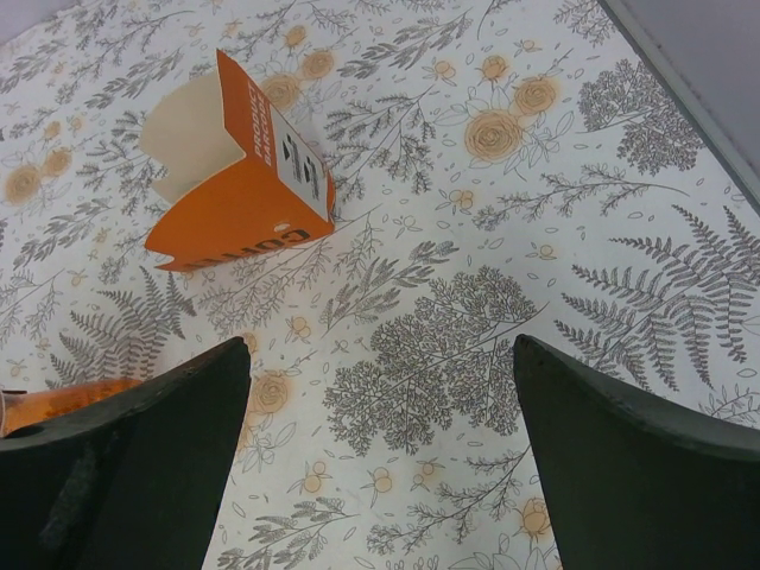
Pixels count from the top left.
The straight-line distance between the gripper tips and the orange dripper @ (59,398) is ten inches.
